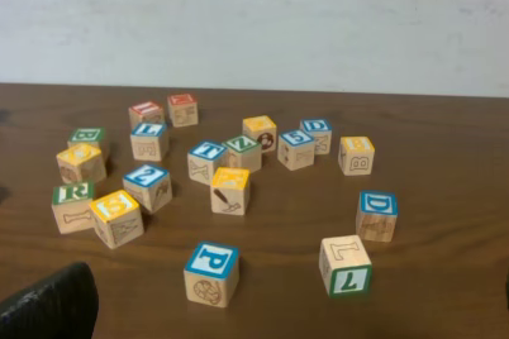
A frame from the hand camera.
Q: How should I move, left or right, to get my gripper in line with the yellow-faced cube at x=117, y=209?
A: In the photo, the yellow-faced cube at x=117, y=209 is found to the left of the gripper.
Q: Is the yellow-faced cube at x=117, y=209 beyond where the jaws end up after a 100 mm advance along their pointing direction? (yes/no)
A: Yes
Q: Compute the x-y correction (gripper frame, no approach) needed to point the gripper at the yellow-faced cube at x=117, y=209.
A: Aligning the claw with the yellow-faced cube at x=117, y=209 in the gripper's own frame takes 145 mm to the left and 104 mm down.
